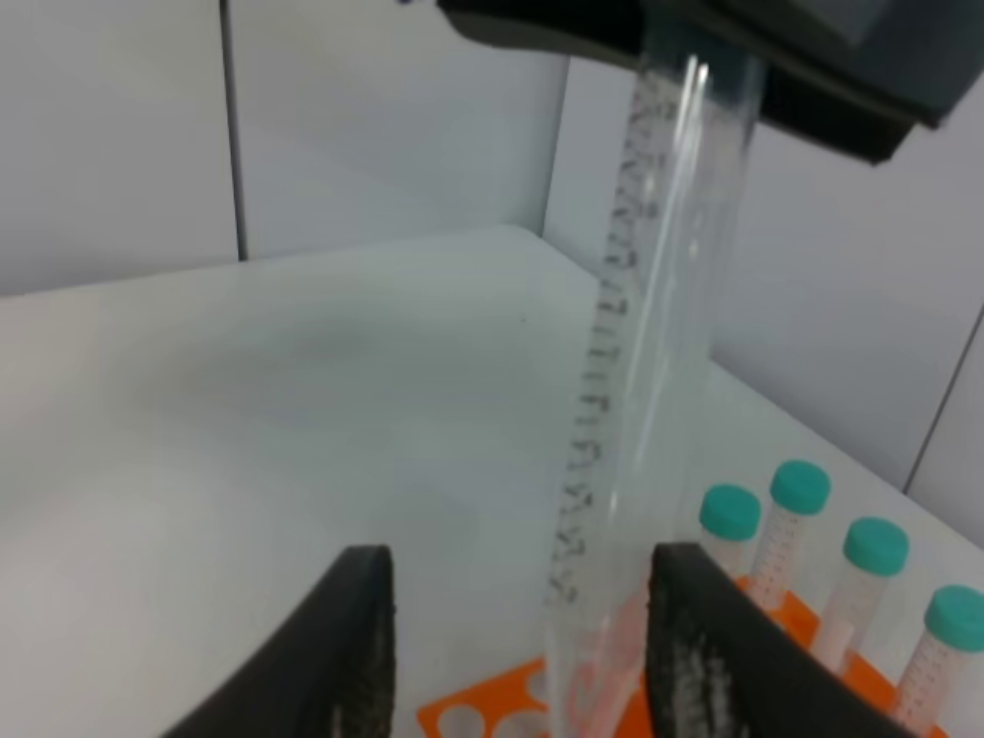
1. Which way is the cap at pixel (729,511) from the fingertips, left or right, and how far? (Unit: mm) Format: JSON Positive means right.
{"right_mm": 89}
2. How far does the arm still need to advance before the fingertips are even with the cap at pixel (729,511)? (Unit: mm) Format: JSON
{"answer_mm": 196}
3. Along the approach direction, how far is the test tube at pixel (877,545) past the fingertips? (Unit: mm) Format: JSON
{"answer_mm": 182}
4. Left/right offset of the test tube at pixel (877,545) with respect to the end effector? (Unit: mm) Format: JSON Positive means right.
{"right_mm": 139}
